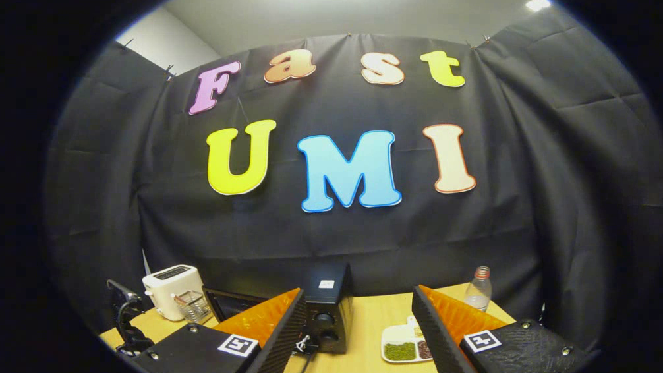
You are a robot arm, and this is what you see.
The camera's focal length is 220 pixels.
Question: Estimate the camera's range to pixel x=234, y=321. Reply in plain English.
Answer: Maybe 0.083 meters.

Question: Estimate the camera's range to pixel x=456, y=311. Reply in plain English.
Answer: Maybe 0.081 meters.

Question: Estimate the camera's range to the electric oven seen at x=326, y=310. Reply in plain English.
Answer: Maybe 0.318 meters.

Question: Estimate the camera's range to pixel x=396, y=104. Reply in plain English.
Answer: Maybe 0.724 meters.

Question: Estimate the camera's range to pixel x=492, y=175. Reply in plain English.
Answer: Maybe 0.622 meters.

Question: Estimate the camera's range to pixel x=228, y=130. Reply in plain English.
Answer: Maybe 0.788 meters.

